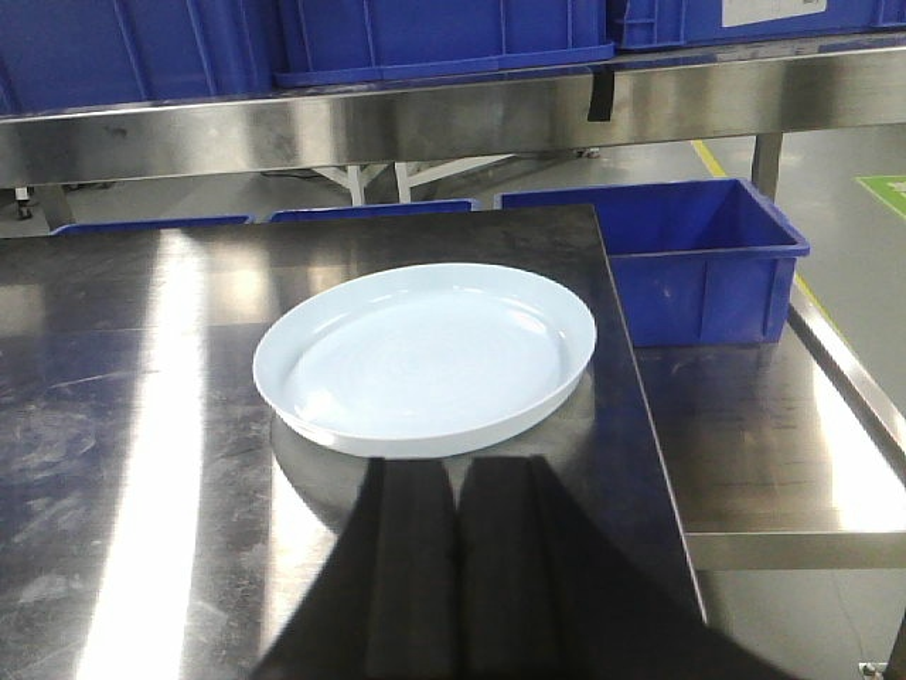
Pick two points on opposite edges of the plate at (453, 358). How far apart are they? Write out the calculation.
Physical span: about 17.8 cm
Edges: (253, 373), (592, 349)
Apparent span = sqrt((592 - 253)^2 + (373 - 349)^2) = 340 px
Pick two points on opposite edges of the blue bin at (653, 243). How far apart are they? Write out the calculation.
Physical span: about 29.5 cm
Edges: (651, 184), (657, 345)
Apparent span = sqrt((657 - 651)^2 + (345 - 184)^2) = 161 px
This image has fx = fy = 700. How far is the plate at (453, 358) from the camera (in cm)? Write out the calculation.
Distance from the camera = focal length * physical span / apparent span = 700 * 17.8 / 340 = 36.6 cm
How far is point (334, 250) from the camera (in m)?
0.57
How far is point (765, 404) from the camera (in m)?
1.02
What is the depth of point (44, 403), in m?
0.39
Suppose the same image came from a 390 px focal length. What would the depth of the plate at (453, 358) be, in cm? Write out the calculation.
Distance from the camera = focal length * physical span / apparent span = 390 * 17.8 / 340 = 20.4 cm
